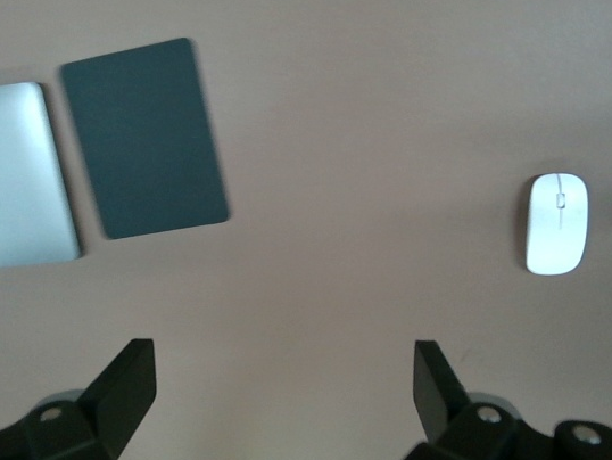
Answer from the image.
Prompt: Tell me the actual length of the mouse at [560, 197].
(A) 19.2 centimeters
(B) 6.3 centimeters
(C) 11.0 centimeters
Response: C

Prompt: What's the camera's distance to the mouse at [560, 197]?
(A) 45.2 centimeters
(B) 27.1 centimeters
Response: A

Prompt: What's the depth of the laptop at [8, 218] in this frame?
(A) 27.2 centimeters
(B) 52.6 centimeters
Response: B

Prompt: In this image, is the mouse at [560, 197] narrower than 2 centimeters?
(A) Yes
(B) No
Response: B

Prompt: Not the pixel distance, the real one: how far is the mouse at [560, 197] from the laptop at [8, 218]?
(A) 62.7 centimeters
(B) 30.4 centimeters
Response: A

